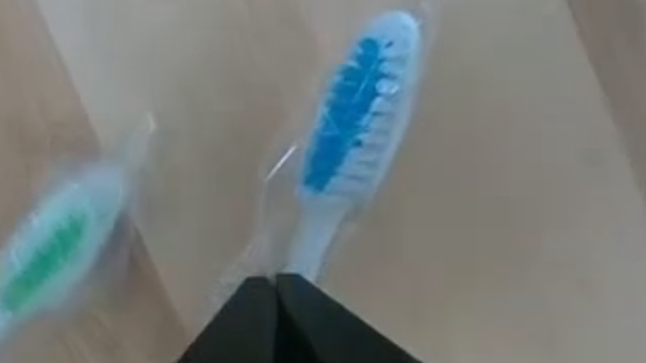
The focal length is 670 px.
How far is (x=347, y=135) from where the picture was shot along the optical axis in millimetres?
118

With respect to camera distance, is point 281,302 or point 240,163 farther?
point 240,163

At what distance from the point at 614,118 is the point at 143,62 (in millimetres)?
85

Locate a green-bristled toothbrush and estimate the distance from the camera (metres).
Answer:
(38,258), 0.114 metres

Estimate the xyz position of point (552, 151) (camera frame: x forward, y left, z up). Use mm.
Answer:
(128, -41, 5)

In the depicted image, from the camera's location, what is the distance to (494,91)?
0.126m

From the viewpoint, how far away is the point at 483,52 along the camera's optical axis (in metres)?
0.125

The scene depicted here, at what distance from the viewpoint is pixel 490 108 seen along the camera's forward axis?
126mm

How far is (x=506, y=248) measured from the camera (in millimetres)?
129

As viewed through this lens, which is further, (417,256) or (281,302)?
(417,256)

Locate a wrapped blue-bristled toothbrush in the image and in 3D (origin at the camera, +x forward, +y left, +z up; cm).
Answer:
[347, 139], at (11.8, -0.4, 0.7)

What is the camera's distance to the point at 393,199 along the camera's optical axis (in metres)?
0.126

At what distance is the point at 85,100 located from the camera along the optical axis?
0.119 meters

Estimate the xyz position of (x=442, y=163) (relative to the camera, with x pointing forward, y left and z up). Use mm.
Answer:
(126, -21, 3)

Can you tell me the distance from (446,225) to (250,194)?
0.119ft

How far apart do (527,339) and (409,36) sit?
0.060 meters

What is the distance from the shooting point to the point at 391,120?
122mm

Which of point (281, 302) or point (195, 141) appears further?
point (195, 141)

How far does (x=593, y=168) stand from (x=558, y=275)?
0.020 m
